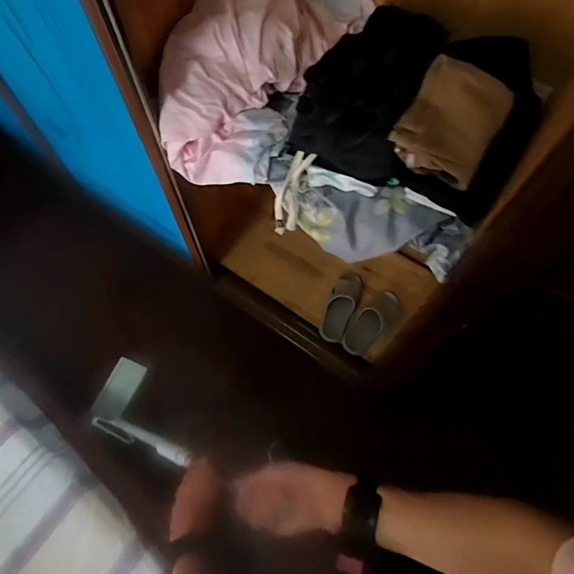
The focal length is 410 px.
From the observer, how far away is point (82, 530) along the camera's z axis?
0.989 m

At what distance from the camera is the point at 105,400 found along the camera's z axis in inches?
55.86

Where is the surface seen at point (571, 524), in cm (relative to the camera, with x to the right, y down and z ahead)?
(97.5, 80.4, 153.4)

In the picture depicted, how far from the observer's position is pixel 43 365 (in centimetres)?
213.9

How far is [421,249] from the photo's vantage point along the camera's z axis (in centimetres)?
77.9

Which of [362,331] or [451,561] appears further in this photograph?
[362,331]

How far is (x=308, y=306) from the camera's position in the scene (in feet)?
5.199

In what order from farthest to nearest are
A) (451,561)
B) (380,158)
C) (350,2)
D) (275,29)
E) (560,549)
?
(350,2) > (275,29) > (380,158) > (451,561) > (560,549)

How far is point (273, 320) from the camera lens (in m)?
1.649

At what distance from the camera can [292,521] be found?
0.486 meters

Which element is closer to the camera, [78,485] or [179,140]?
[179,140]

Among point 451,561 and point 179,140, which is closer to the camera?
point 451,561

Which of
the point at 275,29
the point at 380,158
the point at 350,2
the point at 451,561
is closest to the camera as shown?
the point at 451,561

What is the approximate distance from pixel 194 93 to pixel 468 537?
2.805 ft

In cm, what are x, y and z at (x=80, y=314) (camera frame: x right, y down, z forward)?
(-112.5, 13.7, 219.9)

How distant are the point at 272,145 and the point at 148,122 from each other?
0.322m

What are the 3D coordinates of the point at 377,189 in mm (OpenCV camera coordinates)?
(176, -197, 795)

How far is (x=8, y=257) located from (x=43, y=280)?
196 mm

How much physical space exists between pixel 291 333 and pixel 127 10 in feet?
4.011

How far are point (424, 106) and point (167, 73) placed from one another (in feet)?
1.841

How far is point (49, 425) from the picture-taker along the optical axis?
3.643 feet

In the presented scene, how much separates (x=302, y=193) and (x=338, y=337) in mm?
784

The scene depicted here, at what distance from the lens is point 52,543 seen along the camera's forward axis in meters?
0.986
